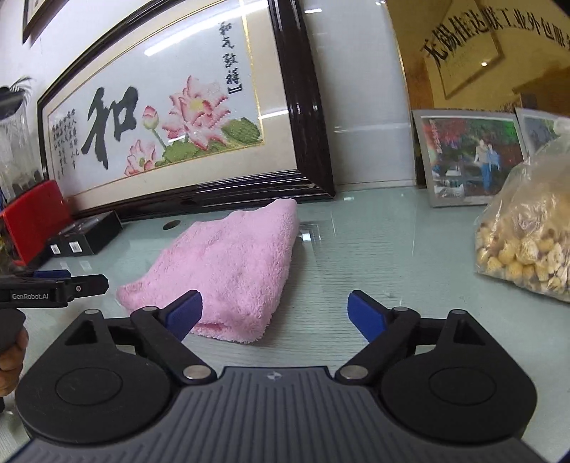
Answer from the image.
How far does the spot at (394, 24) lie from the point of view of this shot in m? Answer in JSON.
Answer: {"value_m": 0.268}
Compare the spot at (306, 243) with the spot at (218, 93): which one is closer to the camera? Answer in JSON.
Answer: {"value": "spot at (306, 243)"}
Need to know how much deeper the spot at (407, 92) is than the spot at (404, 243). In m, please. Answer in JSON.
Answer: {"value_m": 0.054}
